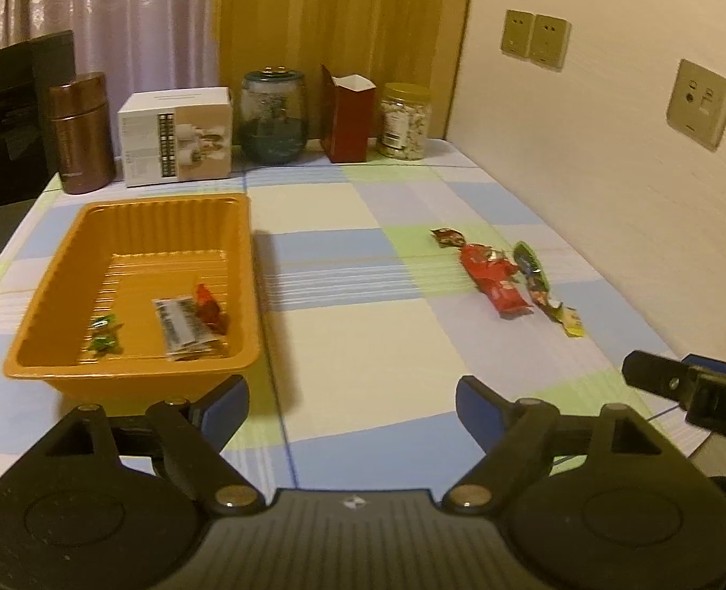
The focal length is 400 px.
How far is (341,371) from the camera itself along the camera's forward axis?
0.345 metres

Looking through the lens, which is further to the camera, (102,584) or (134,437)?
(134,437)

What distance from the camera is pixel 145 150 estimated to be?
53.2 centimetres

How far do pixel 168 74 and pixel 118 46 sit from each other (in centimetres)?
25.7

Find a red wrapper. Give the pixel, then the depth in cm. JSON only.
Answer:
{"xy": [210, 309], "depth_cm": 34.5}

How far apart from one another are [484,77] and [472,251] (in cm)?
45.1

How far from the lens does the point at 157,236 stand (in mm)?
433

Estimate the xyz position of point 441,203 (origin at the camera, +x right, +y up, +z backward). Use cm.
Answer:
(12.6, 14.5, -61.8)

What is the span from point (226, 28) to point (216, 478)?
75.7 cm

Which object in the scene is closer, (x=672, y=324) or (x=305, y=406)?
(x=305, y=406)

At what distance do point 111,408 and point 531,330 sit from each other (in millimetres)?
416

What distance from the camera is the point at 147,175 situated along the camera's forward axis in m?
0.560

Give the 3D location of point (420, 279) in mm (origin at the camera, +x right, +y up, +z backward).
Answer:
(66, 18, -459)

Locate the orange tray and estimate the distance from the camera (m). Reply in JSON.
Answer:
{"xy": [134, 287], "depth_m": 0.390}

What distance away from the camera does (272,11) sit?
58.0 centimetres

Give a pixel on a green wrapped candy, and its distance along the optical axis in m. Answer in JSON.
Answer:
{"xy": [105, 333], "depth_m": 0.323}

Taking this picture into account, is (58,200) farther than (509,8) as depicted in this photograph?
No

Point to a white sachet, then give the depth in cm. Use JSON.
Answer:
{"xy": [183, 326], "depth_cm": 32.5}

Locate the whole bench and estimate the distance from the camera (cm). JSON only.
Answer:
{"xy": [364, 353], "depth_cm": 36.4}

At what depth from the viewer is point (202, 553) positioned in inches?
1.79

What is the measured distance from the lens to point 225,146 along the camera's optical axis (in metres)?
0.581

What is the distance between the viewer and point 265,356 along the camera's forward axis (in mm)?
348
